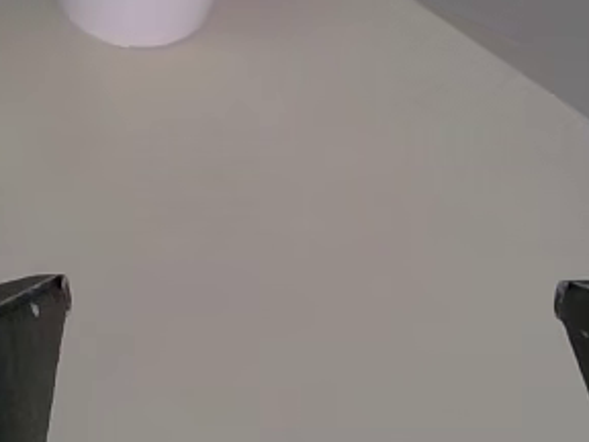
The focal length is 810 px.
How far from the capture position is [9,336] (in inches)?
3.20

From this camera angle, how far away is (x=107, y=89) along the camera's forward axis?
0.359 m

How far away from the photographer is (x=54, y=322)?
0.330 feet

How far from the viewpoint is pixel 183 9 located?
1.196 feet

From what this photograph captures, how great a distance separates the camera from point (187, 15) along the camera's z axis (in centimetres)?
37.1

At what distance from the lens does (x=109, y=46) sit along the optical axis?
0.371 metres

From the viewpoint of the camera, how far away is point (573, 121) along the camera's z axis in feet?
1.480

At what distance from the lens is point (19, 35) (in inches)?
14.06

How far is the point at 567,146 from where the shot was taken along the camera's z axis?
1.442ft
